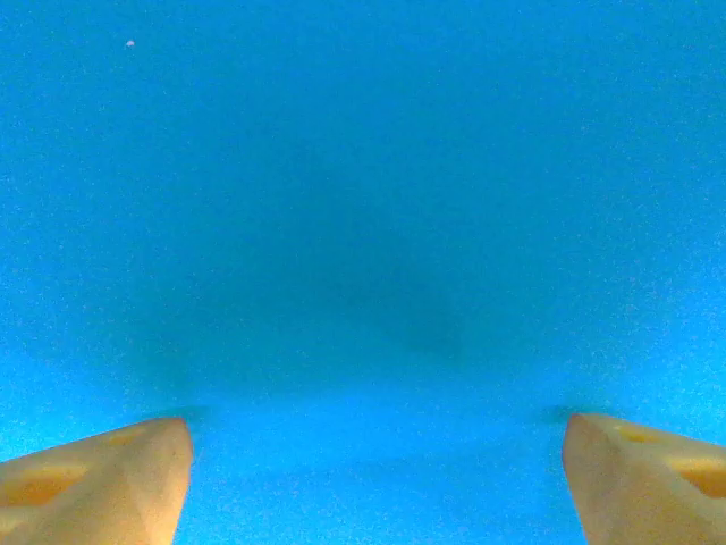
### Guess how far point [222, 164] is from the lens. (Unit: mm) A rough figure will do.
78

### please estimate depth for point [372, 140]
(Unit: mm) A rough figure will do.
76

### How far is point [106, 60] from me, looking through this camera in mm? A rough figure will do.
71

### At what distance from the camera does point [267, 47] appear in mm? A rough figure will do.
70

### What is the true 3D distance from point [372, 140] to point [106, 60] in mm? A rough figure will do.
45

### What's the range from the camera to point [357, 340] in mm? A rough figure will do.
92

